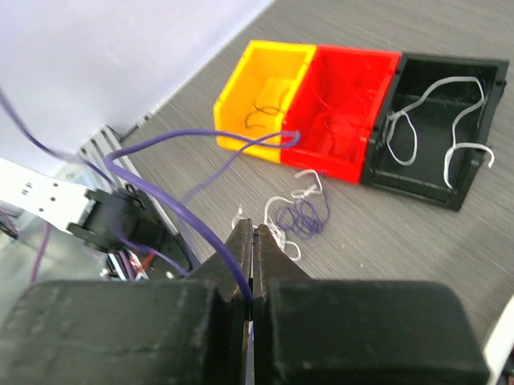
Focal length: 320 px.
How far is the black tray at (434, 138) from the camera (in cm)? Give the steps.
Real size ≈ 18.1 cm
Edge pixels: (413, 196), (453, 57)
Apparent size = sqrt((453 - 413)^2 + (196 - 57)^2) = 145 px
Distance from the camera = focal length * real size / apparent size = 320 * 18.1 / 145 = 39.9 cm
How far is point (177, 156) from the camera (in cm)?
58.9
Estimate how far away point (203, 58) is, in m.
0.694
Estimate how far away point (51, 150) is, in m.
0.658
